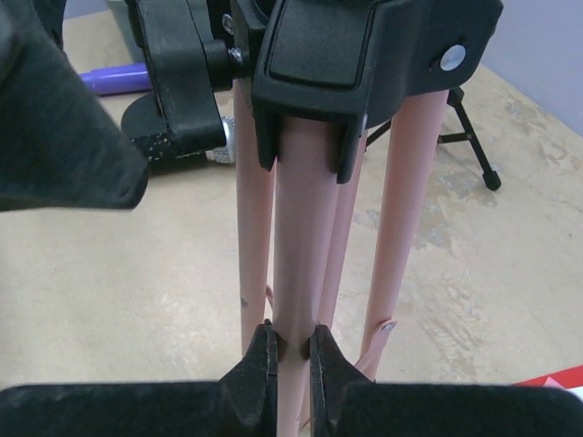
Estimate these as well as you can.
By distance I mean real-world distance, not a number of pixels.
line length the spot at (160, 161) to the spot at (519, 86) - 491 mm.
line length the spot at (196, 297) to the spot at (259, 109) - 338 mm.
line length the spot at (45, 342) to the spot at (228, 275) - 163 mm.
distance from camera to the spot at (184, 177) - 491 mm.
